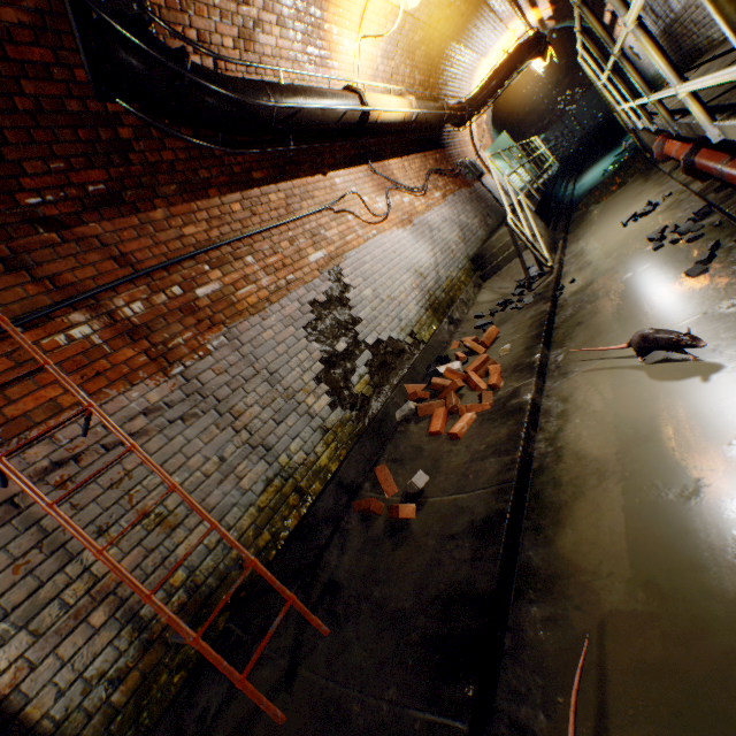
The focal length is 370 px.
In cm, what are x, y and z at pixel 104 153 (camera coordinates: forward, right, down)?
(293, -210, -171)

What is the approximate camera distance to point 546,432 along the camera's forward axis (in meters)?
2.70

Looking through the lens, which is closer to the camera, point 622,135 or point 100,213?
point 100,213

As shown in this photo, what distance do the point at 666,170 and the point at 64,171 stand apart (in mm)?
7284

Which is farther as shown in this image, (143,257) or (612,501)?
(143,257)

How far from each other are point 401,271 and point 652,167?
529 centimetres

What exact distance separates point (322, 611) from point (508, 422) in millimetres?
1890

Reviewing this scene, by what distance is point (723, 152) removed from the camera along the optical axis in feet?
9.70

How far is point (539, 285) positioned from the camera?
5.48 metres

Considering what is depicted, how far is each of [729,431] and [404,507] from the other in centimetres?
181

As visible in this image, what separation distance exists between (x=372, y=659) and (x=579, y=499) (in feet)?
4.55

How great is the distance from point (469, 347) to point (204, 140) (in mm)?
3694

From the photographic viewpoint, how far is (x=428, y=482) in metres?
2.94

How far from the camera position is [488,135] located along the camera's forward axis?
47.1ft

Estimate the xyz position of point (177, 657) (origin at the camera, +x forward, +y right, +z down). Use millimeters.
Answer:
(2100, -1086, 1650)

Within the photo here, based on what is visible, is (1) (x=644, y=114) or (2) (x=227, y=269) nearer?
(2) (x=227, y=269)

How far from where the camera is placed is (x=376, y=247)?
18.3ft

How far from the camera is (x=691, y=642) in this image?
3.95 feet

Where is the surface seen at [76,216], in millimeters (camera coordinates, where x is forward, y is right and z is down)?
(2740, -2171, -1126)

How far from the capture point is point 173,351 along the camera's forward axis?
2.91 meters

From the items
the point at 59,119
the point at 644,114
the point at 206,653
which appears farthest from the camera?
the point at 644,114

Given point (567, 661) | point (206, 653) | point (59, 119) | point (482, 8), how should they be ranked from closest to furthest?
point (567, 661) < point (206, 653) < point (59, 119) < point (482, 8)

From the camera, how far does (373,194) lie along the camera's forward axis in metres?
6.23
